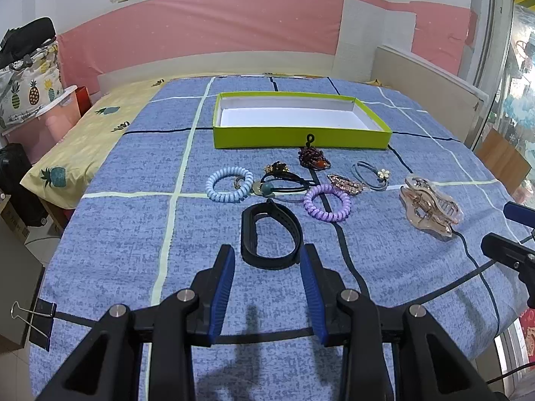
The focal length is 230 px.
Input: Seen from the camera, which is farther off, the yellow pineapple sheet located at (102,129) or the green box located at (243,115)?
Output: yellow pineapple sheet
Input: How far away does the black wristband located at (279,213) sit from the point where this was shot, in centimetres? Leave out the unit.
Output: 22.0
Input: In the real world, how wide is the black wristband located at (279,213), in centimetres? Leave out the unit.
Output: 5.3
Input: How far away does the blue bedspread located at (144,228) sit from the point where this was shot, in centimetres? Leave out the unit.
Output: 20.7
